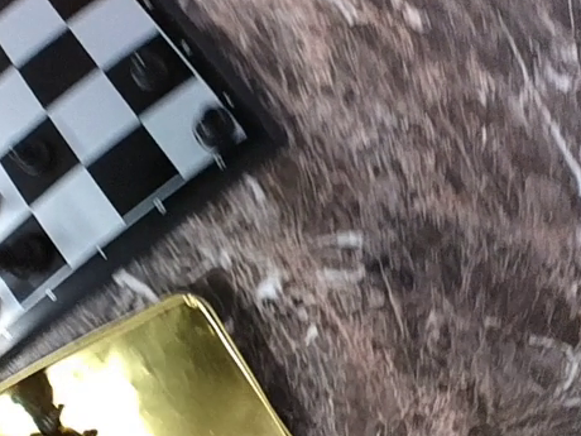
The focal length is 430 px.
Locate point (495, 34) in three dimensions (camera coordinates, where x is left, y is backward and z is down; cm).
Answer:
(-12.5, -22.6, -11.0)

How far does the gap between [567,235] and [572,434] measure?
0.452ft

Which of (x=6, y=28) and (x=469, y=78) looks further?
(x=469, y=78)

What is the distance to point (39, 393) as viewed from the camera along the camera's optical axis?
0.177 m

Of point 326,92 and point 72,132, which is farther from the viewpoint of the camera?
point 326,92

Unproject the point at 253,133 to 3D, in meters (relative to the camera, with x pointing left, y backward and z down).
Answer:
(0.016, -0.185, -0.037)

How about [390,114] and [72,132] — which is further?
[390,114]

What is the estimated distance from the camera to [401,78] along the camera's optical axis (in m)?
0.215

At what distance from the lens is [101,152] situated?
0.174 m

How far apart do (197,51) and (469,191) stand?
0.153 metres

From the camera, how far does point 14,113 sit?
167 millimetres

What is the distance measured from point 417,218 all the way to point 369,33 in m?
0.098

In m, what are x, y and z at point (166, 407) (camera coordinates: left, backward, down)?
(0.059, -0.189, 0.091)

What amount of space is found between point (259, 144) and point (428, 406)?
0.532 feet

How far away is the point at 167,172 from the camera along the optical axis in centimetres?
17.8

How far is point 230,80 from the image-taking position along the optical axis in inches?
7.26

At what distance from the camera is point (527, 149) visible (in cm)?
22.7

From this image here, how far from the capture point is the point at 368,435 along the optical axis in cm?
20.7

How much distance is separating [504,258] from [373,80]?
0.119 meters

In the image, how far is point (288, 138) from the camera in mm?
189

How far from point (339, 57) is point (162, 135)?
9.7cm
